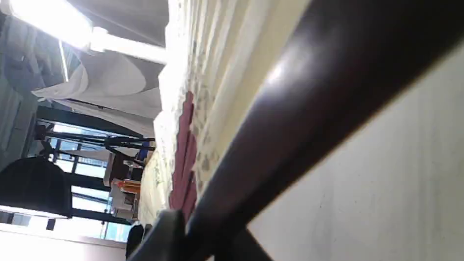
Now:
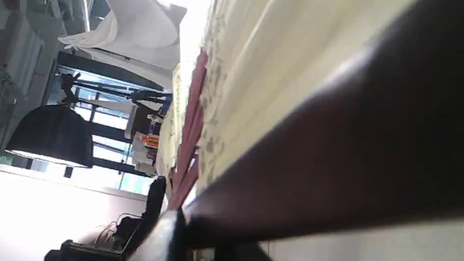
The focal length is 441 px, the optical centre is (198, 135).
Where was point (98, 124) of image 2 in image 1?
[78, 175]
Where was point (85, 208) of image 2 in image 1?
[66, 259]
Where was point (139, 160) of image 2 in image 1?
[118, 206]
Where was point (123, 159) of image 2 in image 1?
[106, 209]
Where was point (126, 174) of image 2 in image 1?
[109, 223]
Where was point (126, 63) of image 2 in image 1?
[99, 111]
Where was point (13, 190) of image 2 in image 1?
out of view
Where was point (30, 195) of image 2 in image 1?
[9, 250]
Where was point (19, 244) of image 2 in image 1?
out of view
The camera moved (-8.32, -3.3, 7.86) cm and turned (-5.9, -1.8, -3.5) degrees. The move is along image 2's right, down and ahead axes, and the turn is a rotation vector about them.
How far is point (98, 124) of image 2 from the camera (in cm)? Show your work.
Same point in image 1: (78, 175)
Lens distortion: small
With the camera's turn undone = (78, 175) rotated by (5.9, 1.8, 3.5) degrees = (92, 122)
Shift in x = 92 − 98 = -6 px, too small to triangulate
Depth ≈ 437.1 cm
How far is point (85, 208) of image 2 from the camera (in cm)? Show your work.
Same point in image 1: (66, 259)
Lens distortion: small
With the camera's turn undone = (66, 259) rotated by (5.9, 1.8, 3.5) degrees = (78, 203)
Shift in x = 78 − 85 = -7 px, too small to triangulate
Depth ≈ 385.9 cm
